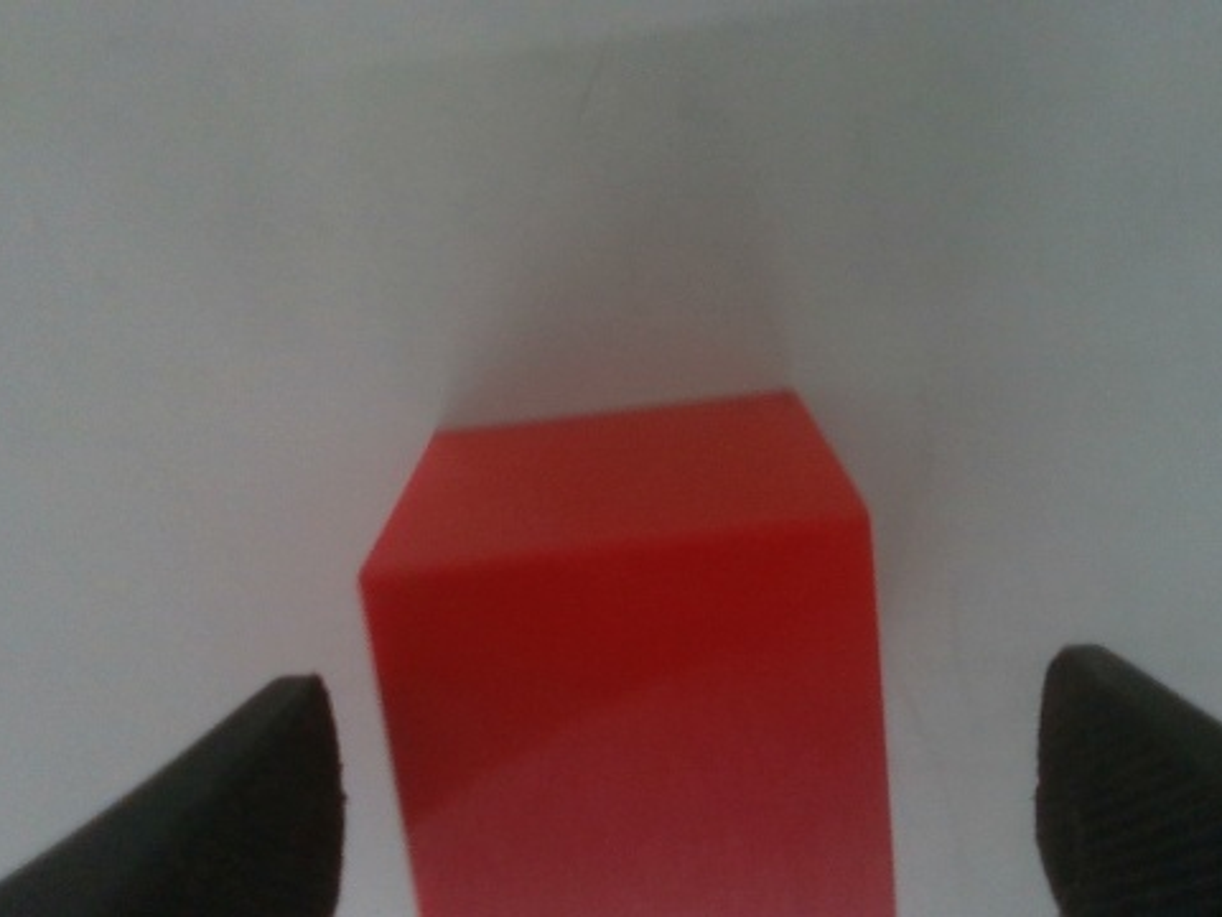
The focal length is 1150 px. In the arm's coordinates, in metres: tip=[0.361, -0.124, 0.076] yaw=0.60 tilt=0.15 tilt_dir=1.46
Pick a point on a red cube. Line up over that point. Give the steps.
Red cube: at (622, 648)
Going straight down, the gripper lands at: (699, 759)
Gap right in the picture ~ -0.007 m
Gap up in the picture ~ 0.015 m
Picture right, in the arm's axes = (cos(yaw), sin(yaw)) = (cos(0.60), sin(0.60)) = (0.825, 0.565)
Picture up, in the arm's axes = (-sin(yaw), cos(yaw)) = (-0.565, 0.825)
Move = gap right * picture right + gap up * picture up = -0.007 * (0.825, 0.565) + 0.015 * (-0.565, 0.825) = (-0.014, 0.008) m
Goal = tip + move = (0.361, -0.124) + (-0.014, 0.008) = (0.347, -0.116) m
Length of the move = sqrt((-0.014)**2 + 0.008**2) = 0.016 m
Lined up to begin with (within 0.02 m)? 0.016 < 0.02, so yes
